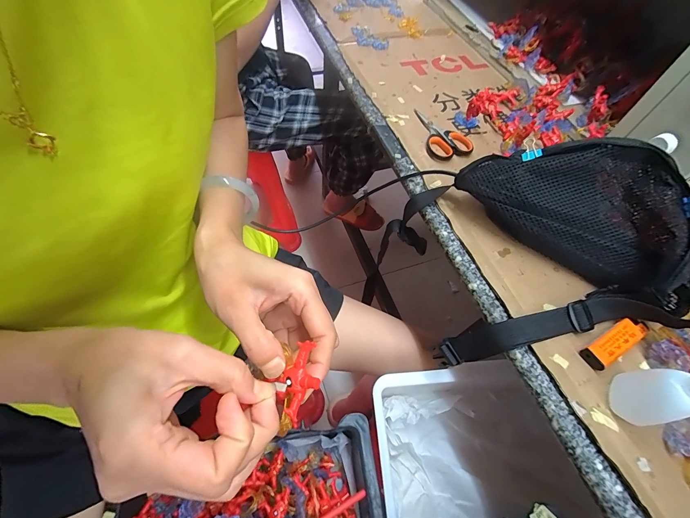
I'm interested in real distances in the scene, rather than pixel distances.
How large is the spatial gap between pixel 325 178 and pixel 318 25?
687 millimetres

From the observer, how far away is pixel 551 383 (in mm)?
299

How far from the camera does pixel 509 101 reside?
0.547m

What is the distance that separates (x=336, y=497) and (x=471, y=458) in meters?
0.217

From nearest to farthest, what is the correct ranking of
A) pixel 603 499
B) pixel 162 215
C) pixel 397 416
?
pixel 162 215
pixel 603 499
pixel 397 416

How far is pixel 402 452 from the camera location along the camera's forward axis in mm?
457

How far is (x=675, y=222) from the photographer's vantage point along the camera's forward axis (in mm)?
292

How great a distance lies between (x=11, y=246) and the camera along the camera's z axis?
0.173m

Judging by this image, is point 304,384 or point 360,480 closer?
point 304,384

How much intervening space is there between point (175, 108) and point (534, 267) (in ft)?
1.259

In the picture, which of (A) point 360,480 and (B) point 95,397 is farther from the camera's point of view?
(A) point 360,480

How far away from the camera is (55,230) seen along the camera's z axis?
18.7 centimetres

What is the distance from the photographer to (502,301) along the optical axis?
33.7cm

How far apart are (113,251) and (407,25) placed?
760 millimetres

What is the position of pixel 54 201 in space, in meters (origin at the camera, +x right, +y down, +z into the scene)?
(-0.171, -0.034, 0.181)

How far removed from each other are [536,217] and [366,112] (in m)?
0.324

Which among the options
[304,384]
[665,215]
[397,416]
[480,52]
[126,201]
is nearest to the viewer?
[304,384]

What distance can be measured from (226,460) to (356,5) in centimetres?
92.1

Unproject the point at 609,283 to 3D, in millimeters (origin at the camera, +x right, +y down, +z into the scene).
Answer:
(284, 26, 331)

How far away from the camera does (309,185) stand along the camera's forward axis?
1472mm

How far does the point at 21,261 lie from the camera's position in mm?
179

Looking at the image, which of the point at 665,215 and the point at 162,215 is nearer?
the point at 162,215

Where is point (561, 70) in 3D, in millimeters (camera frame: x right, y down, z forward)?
(403, -351, 573)
